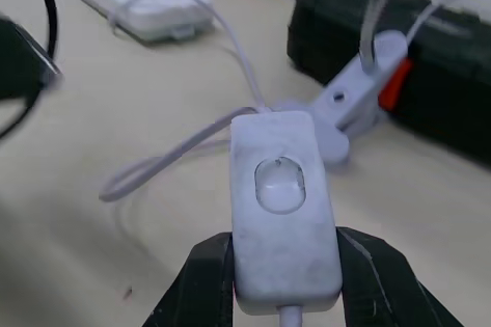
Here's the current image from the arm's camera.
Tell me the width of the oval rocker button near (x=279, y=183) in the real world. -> The oval rocker button near (x=279, y=183): about 0.012 metres.
